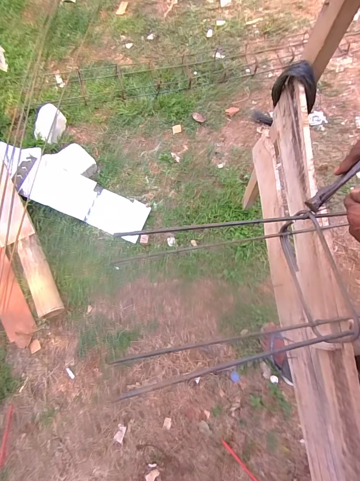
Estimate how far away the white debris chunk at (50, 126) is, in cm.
142.3
